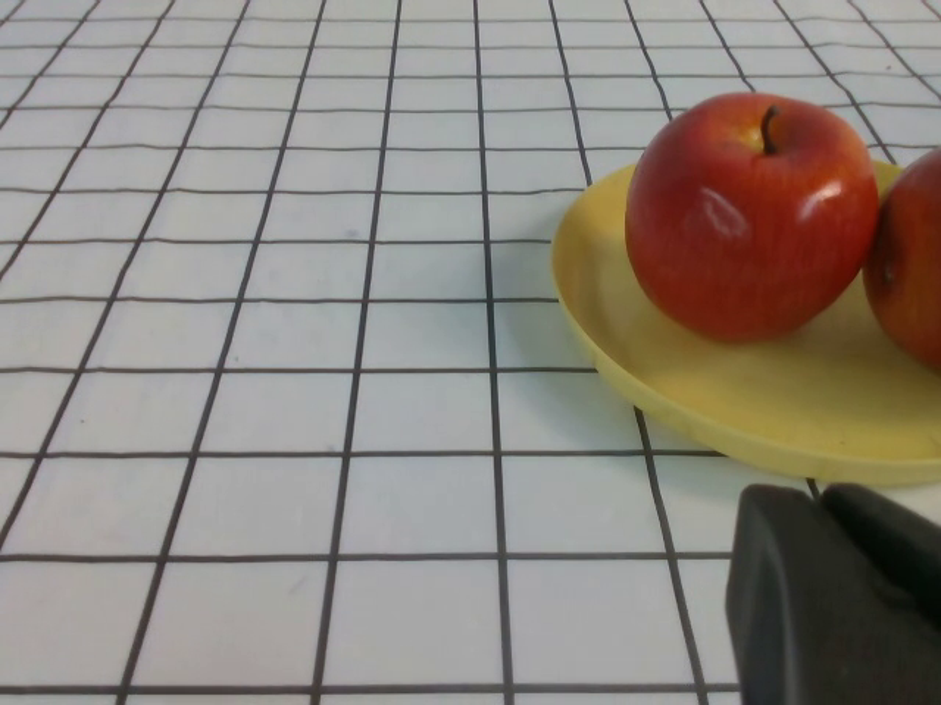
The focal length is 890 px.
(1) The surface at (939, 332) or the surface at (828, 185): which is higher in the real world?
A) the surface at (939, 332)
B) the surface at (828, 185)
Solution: B
